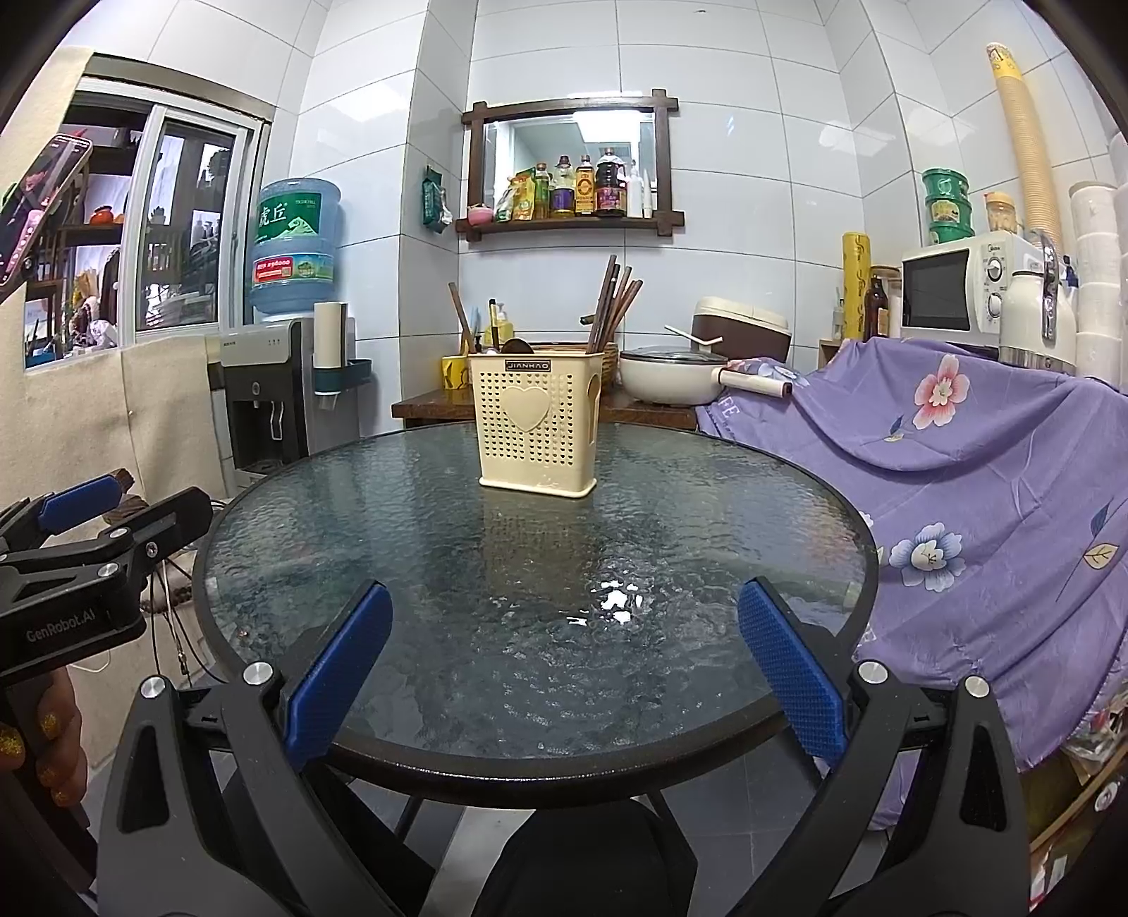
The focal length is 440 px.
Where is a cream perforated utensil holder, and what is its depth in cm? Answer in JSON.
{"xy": [534, 403], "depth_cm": 46.5}
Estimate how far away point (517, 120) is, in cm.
125.4
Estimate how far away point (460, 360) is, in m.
1.366
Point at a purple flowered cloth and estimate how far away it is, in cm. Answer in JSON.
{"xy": [906, 422], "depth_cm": 68.4}
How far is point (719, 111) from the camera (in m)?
1.114
